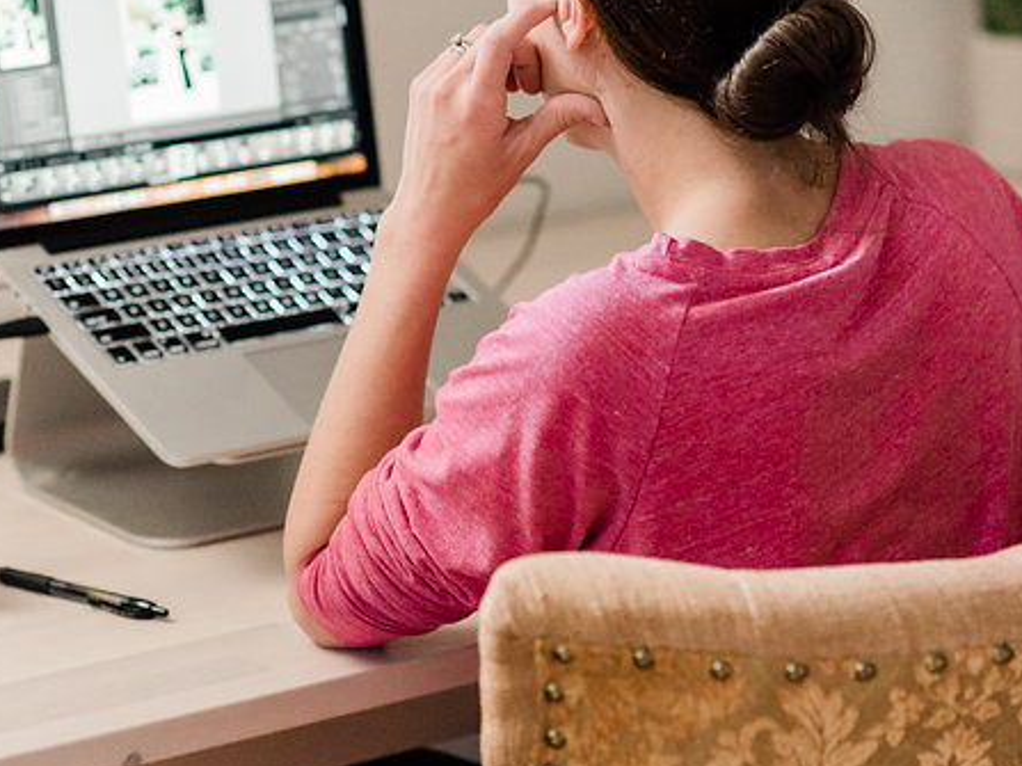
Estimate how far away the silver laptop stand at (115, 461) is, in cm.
291.8
